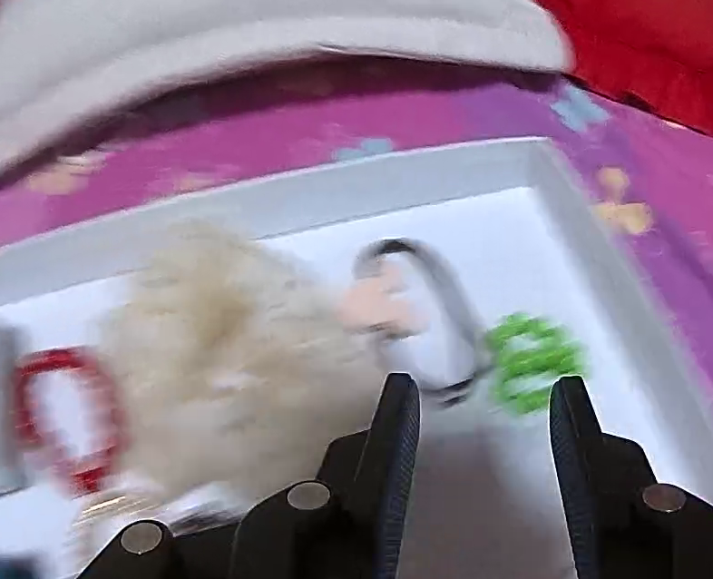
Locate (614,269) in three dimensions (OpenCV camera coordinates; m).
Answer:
(0.110, -0.008, 0.222)

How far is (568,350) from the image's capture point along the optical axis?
0.228 m

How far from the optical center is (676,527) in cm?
6.2

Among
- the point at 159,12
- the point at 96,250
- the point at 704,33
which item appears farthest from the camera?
the point at 704,33

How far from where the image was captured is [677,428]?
7.58 inches

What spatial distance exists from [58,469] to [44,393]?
39 millimetres

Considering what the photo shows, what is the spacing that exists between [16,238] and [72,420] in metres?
0.127

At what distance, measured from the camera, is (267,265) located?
0.224 m

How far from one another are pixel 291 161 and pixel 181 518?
7.50 inches

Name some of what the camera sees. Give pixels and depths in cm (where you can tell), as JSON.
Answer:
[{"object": "green bead bracelet", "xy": [532, 362]}, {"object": "white tray", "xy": [605, 249], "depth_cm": 22.5}, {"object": "red bead bracelet", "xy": [65, 421]}]

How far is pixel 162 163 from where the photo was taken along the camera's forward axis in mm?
305

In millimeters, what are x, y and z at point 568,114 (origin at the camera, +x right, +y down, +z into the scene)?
(124, -105, 306)

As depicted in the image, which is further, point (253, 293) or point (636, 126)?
point (636, 126)

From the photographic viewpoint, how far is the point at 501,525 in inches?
7.48

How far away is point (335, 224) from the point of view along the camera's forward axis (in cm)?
26.8

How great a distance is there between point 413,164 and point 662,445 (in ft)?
0.550

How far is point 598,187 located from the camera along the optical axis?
276 millimetres

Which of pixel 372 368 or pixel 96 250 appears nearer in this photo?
pixel 372 368
